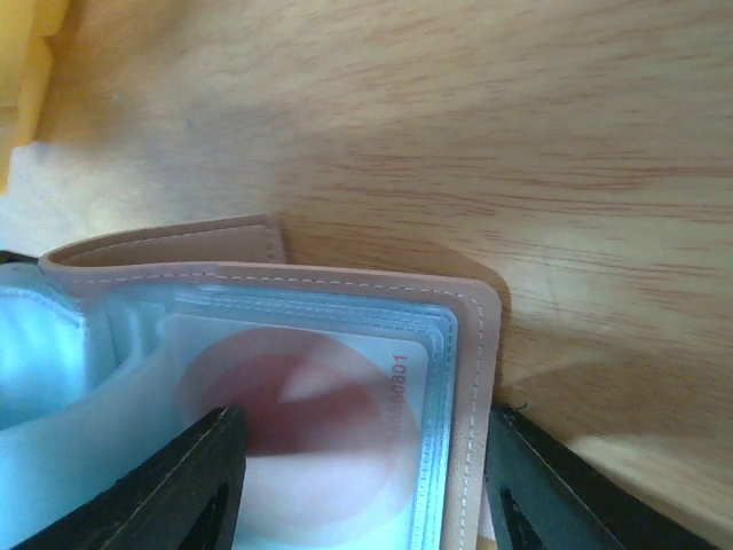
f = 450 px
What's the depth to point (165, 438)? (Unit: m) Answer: approx. 0.09 m
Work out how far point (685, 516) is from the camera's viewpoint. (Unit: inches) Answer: approx. 3 in
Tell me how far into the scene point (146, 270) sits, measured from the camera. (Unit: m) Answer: approx. 0.09 m
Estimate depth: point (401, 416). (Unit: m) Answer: approx. 0.09 m
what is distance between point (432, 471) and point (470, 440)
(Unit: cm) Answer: approx. 1 cm
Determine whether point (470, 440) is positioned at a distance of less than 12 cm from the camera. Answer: yes
